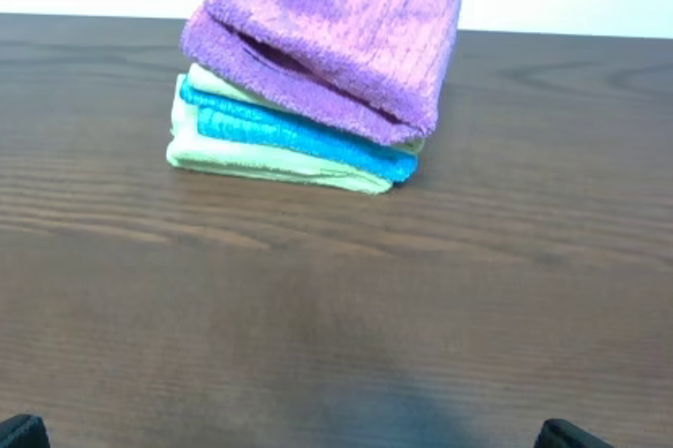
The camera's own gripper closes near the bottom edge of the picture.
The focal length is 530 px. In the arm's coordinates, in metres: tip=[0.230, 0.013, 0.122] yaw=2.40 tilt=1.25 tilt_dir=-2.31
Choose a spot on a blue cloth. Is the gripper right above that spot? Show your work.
Blue cloth: pixel (233, 120)
Where the gripper would land: below the picture
Error right in the picture ≈ -0.034 m
Error up in the picture ≈ 0.258 m
Picture right, in the arm's axes = (cos(yaw), sin(yaw)) = (cos(2.40), sin(2.40)) = (-0.737, 0.675)
Picture up, in the arm's axes = (-sin(yaw), cos(yaw)) = (-0.675, -0.737)
Move = error right × picture right + error up × picture up = -0.034 × (-0.737, 0.675) + 0.258 × (-0.675, -0.737) = (-0.149, -0.213) m
Goal = tip + move = (0.230, 0.013) + (-0.149, -0.213) = (0.081, -0.200) m
Length of the move = √((-0.149)² + (-0.213)²) = 0.260 m
Lined up (within 0.02 m)? 0.260 ≥ 0.02, so no
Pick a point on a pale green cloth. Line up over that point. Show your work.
Pale green cloth: pixel (196, 152)
Where the gripper would land: below the picture
Error right in the picture ≈ -0.059 m
Error up in the picture ≈ 0.252 m
Picture right, in the arm's axes = (cos(yaw), sin(yaw)) = (cos(2.40), sin(2.40)) = (-0.737, 0.675)
Picture up, in the arm's axes = (-sin(yaw), cos(yaw)) = (-0.675, -0.737)
Move = error right × picture right + error up × picture up = -0.059 × (-0.737, 0.675) + 0.252 × (-0.675, -0.737) = (-0.127, -0.226) m
Goal = tip + move = (0.230, 0.013) + (-0.127, -0.226) = (0.103, -0.213) m
Length of the move = √((-0.127)² + (-0.226)²) = 0.259 m
Lined up to begin with (within 0.02 m)? 0.259 ≥ 0.02, so no
